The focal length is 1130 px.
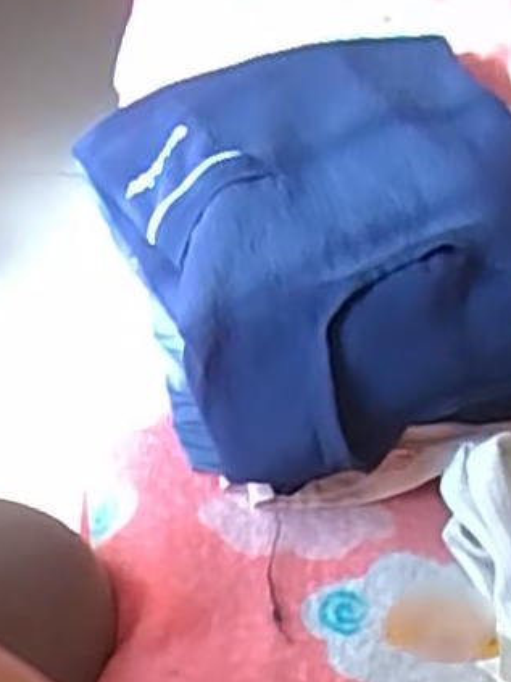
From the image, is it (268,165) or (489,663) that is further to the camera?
(268,165)

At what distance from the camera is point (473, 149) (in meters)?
0.790

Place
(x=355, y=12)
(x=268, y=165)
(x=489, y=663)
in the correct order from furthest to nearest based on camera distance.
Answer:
(x=355, y=12)
(x=268, y=165)
(x=489, y=663)

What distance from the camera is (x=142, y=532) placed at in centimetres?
62.5

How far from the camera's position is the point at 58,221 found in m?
1.321

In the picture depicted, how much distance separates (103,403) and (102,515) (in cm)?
69.3

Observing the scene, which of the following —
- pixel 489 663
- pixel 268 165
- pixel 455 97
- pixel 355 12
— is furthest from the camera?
pixel 355 12

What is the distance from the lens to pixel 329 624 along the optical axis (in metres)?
0.607

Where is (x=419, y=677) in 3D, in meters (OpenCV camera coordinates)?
(0.089, 0.181, 0.592)

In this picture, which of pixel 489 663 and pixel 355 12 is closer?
pixel 489 663

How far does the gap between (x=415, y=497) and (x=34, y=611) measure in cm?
23.3

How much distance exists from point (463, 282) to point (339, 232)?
81 mm

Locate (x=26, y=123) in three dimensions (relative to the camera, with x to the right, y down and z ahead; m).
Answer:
(-0.305, -0.283, 1.553)

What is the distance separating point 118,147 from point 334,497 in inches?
11.53

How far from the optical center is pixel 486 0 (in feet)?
3.393

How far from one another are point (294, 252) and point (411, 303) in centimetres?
7.5

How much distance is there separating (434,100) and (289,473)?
0.330m

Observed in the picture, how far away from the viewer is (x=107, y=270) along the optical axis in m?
1.310

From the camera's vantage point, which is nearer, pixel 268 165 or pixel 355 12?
pixel 268 165

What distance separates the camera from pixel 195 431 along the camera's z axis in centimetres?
67.5

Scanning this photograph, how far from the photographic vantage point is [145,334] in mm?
1306

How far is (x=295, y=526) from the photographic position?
2.120 ft

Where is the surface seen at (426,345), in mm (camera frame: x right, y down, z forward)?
(96, 4, 649)
